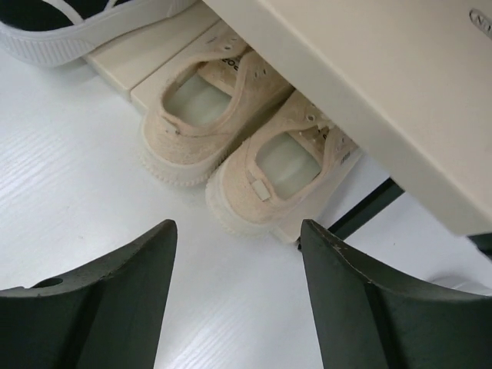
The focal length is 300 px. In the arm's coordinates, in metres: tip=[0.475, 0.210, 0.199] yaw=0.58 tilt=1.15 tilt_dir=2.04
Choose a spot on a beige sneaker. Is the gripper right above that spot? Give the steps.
Beige sneaker: pixel (219, 98)
Going straight down, the gripper lands at: (199, 248)
Error right in the picture ≈ 0.005 m
Error up in the picture ≈ 0.133 m
Picture right, in the arm's axes = (cos(yaw), sin(yaw)) = (cos(0.58), sin(0.58)) = (0.836, 0.548)
Picture up, in the arm's axes = (-sin(yaw), cos(yaw)) = (-0.548, 0.836)
Move = error right × picture right + error up × picture up = 0.005 × (0.836, 0.548) + 0.133 × (-0.548, 0.836) = (-0.069, 0.114) m
Target = tip + move = (0.475, 0.210) + (-0.069, 0.114) = (0.406, 0.324) m
Distance to move = √((-0.069)² + 0.114²) = 0.133 m
Lined up (within 0.02 m)? 0.133 ≥ 0.02, so no
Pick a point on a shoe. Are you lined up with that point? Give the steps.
Shoe: pixel (294, 155)
Going straight down, the gripper lands at: (199, 248)
Error right in the picture ≈ 0.076 m
Error up in the picture ≈ 0.081 m
Picture right, in the arm's axes = (cos(yaw), sin(yaw)) = (cos(0.58), sin(0.58)) = (0.836, 0.548)
Picture up, in the arm's axes = (-sin(yaw), cos(yaw)) = (-0.548, 0.836)
Move = error right × picture right + error up × picture up = 0.076 × (0.836, 0.548) + 0.081 × (-0.548, 0.836) = (0.019, 0.109) m
Target = tip + move = (0.475, 0.210) + (0.019, 0.109) = (0.494, 0.319) m
Distance to move = √(0.019² + 0.109²) = 0.111 m
Lined up (within 0.02 m)? 0.111 ≥ 0.02, so no
